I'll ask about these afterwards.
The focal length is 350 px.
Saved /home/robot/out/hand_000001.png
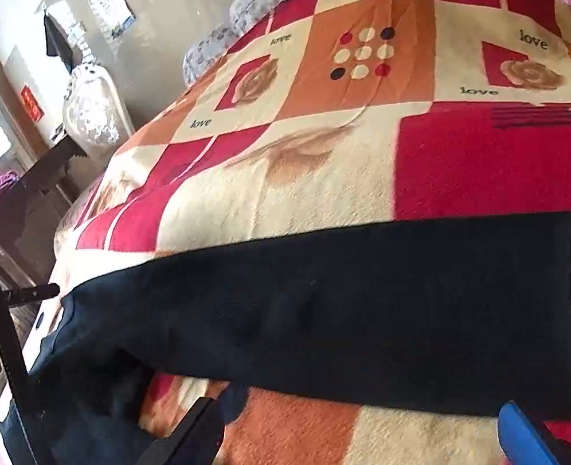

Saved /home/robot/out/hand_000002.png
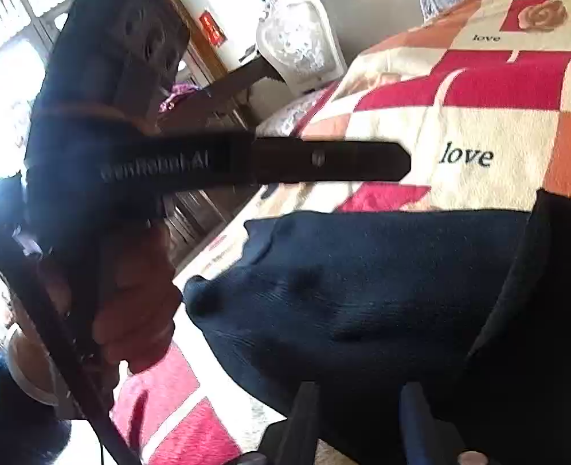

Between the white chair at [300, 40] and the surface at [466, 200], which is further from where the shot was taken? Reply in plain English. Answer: It would be the white chair at [300, 40].
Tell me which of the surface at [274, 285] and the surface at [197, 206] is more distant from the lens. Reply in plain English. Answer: The surface at [197, 206] lies farther out.
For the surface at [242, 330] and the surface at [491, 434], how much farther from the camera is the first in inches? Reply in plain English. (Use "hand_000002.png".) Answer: Approximately 4.6 inches.
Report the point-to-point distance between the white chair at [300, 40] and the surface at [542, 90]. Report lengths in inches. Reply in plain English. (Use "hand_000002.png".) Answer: I get 58.4 inches.
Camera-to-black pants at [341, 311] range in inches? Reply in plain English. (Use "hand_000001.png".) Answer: It's about 7.8 inches away.
